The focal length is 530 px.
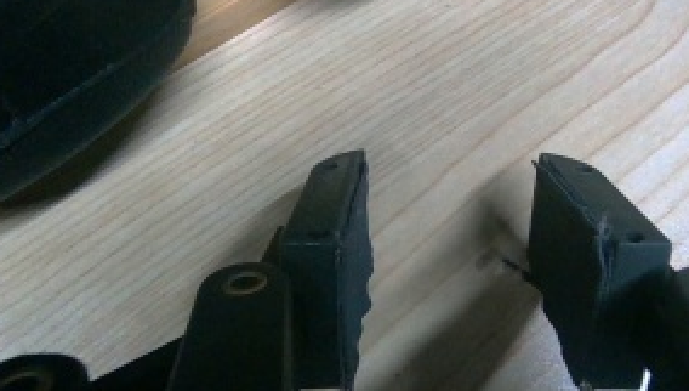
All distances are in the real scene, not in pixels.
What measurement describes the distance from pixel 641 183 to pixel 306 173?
7.5 centimetres

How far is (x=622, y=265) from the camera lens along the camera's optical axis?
6.7 centimetres

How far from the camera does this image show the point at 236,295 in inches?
2.75

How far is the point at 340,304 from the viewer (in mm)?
75

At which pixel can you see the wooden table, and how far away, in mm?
(639, 74), 120 mm

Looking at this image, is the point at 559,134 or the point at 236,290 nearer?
the point at 236,290

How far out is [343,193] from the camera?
8.2cm

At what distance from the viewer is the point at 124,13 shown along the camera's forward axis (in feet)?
0.307

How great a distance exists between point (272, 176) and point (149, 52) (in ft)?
0.117

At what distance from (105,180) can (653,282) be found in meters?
0.110

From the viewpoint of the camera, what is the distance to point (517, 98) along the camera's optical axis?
0.398ft

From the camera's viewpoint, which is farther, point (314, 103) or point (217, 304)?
point (314, 103)

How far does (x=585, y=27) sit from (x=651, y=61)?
0.059ft

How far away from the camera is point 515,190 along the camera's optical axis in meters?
0.113

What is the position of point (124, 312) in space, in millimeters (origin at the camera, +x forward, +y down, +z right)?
(111, 23, -44)

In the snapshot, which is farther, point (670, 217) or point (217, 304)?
point (670, 217)

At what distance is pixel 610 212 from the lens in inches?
2.86

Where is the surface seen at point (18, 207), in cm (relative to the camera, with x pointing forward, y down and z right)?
(12.1, 0.3, -7.0)
